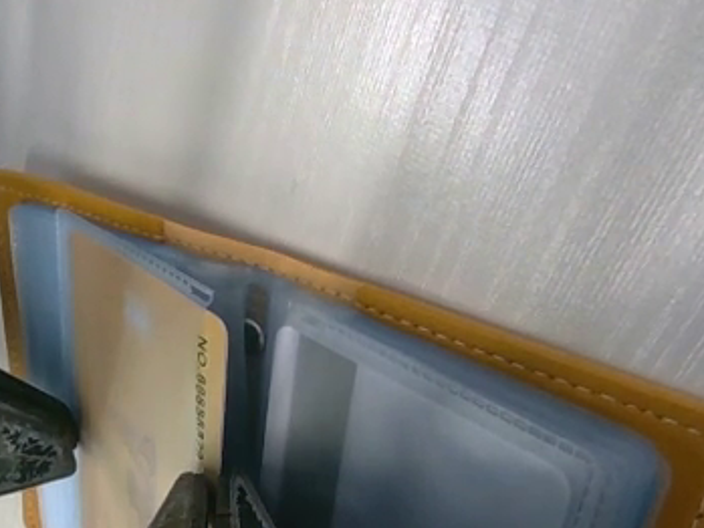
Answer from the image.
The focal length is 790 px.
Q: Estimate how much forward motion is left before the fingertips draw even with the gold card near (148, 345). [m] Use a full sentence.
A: The approach-axis offset between the TCP and the gold card near (148, 345) is 0.020 m.
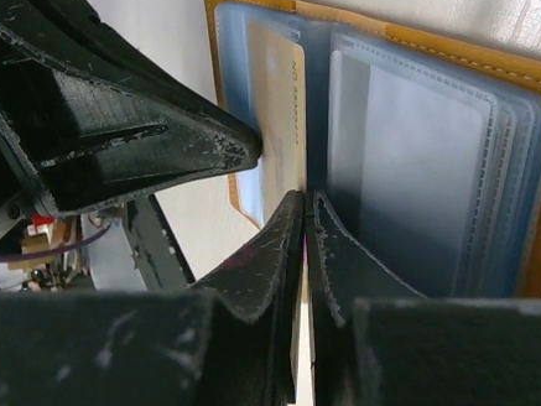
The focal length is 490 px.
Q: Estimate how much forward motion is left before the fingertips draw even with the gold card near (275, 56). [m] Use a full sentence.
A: The approach-axis offset between the TCP and the gold card near (275, 56) is 0.031 m.
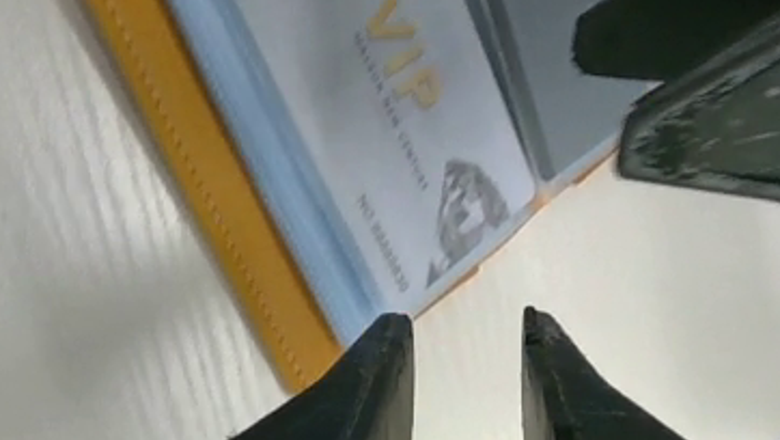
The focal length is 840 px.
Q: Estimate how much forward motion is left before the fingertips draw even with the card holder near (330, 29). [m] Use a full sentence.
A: The approach-axis offset between the TCP and the card holder near (330, 29) is 0.063 m.
